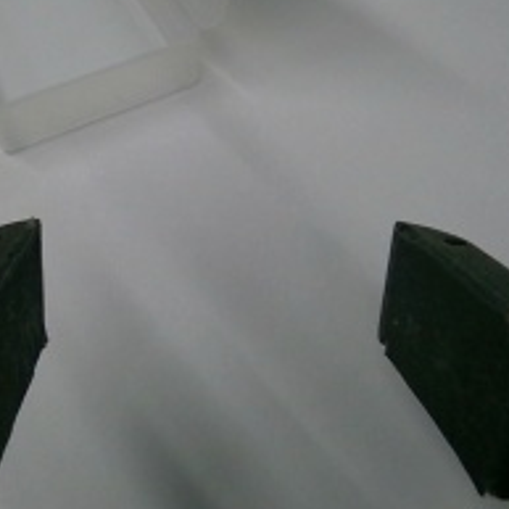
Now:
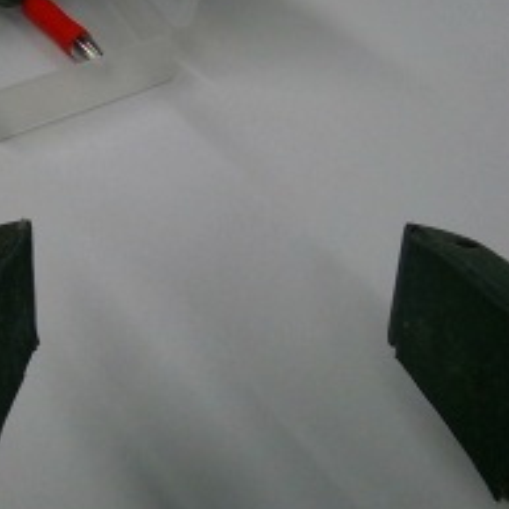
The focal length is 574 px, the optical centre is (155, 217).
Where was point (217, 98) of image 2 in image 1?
[247, 106]
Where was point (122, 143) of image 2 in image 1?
[145, 156]
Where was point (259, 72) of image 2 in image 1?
[292, 76]
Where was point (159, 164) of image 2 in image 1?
[185, 181]
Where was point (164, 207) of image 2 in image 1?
[191, 230]
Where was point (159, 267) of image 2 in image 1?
[186, 300]
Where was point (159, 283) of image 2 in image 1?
[186, 318]
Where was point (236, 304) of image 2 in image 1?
[269, 344]
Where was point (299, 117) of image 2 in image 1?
[336, 128]
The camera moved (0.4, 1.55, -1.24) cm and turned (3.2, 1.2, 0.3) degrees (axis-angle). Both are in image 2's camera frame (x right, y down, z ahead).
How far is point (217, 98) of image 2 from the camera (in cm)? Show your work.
Match in image 1: (247, 106)
Lens distortion: small
With the camera's turn undone = (247, 106) rotated by (-3.2, -1.2, -0.3) degrees = (233, 139)
Shift in y = 139 − 98 = 41 px
Pixels from centre = 139 − 217 = -78 px
Depth = (focal length × move down − pixels from centre × move ahead) / shift = (574 × 1.55 − (-78) × (-1.24)) / 41 = (889.7 − 96.72) / 41 = 792.98 / 41 = 19.3 cm
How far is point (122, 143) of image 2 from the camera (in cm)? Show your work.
Match in image 1: (145, 156)
Lens distortion: small
With the camera's turn undone = (145, 156) rotated by (-3.2, -1.2, -0.3) degrees = (133, 188)
Shift in y = 188 − 143 = 45 px
Pixels from centre = 188 − 217 = -29 px
Depth = (focal length × move down − pixels from centre × move ahead) / shift = (574 × 1.55 − (-29) × (-1.24)) / 45 = (889.7 − 35.96) / 45 = 853.74 / 45 = 19.0 cm
